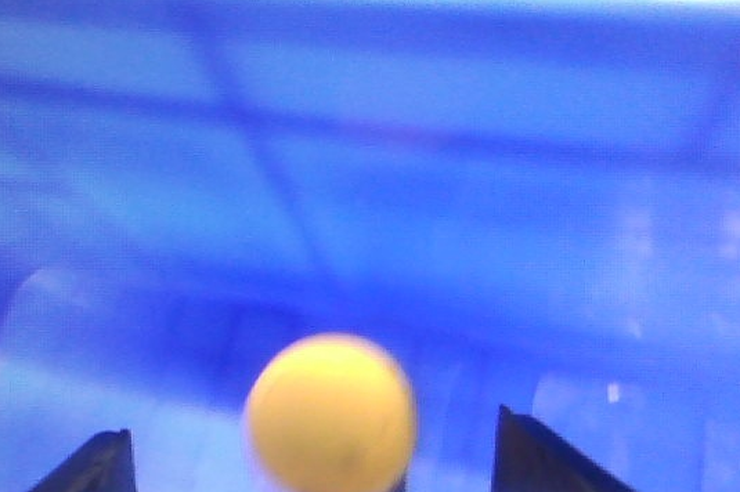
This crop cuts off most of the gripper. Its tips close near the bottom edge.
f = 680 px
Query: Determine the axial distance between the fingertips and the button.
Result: 21 mm
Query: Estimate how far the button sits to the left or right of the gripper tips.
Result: Right by 4 mm
